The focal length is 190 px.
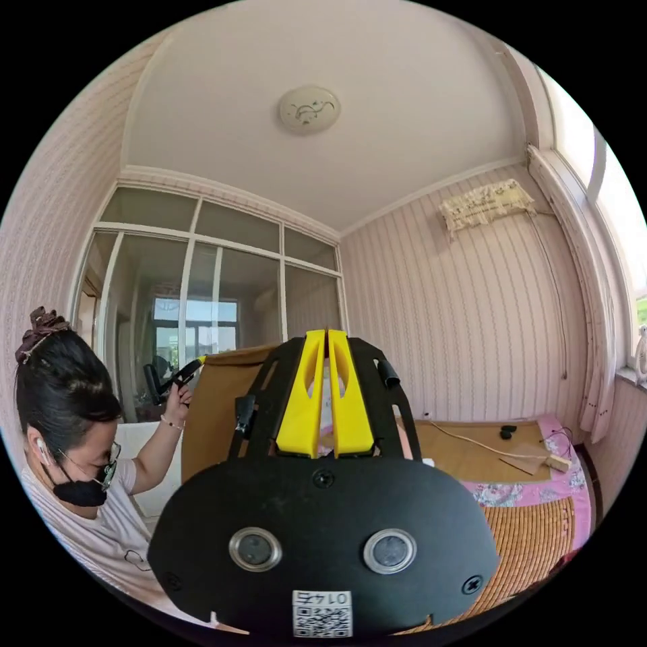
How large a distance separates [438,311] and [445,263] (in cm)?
52.0

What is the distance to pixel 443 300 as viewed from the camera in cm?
175.8

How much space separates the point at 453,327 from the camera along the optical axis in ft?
5.522

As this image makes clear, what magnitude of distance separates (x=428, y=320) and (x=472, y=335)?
50.6 cm

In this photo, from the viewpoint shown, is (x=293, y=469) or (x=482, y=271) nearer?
(x=293, y=469)

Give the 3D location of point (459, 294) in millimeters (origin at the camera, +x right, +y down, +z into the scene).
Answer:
(1395, -365, 1626)

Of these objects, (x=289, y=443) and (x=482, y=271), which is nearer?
(x=289, y=443)

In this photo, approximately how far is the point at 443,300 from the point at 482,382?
37.23 inches

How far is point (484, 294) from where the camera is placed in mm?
1425

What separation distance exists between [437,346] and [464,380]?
471mm

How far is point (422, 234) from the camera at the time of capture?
187.4 centimetres

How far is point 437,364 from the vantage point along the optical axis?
1815 millimetres

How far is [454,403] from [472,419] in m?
0.272

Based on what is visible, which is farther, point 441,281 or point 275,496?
point 441,281

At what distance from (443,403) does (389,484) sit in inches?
89.38

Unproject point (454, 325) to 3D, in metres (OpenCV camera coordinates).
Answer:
(1.357, -0.048, 1.679)

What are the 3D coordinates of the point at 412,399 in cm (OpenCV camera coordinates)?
(106.2, 82.1, 201.0)

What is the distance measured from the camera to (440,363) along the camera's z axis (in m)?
1.791

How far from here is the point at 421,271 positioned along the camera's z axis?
6.318 ft

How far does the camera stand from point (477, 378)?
4.877 feet

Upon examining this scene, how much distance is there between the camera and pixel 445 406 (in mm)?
1718
